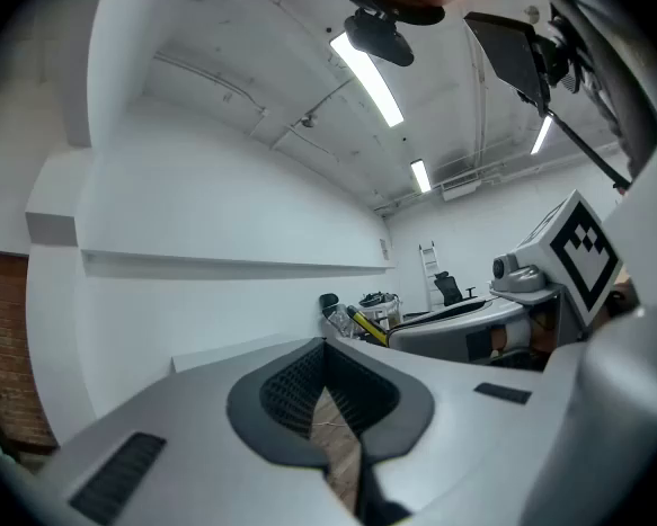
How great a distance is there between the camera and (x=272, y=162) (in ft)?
6.301

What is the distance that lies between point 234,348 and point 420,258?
476.3 cm

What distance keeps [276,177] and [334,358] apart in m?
2.260

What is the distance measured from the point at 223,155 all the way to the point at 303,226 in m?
1.235

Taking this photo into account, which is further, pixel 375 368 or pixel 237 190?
pixel 237 190

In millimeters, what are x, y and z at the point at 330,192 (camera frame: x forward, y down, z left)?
(2937, -1291, -45)

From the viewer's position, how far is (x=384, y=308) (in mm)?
2540

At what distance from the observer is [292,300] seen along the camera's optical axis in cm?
190.5

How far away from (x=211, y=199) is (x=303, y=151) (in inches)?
63.66

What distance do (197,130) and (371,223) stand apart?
12.671 ft

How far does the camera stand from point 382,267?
4063 mm

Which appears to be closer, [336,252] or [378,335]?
[378,335]

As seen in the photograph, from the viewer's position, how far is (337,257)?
2.585 meters

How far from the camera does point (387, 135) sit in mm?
2333

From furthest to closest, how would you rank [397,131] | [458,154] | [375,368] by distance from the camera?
[458,154] > [397,131] > [375,368]

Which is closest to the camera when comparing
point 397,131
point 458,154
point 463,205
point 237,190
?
point 237,190

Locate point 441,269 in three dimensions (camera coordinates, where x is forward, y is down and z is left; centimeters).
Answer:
(410.3, 20.5, -300.8)

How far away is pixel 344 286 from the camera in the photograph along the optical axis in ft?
9.090

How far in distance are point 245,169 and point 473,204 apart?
5.234 meters

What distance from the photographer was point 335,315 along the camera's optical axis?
211.6cm

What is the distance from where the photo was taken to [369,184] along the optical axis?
3.224 meters

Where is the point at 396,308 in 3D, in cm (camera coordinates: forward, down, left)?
(284.7, 79.7, -118.4)
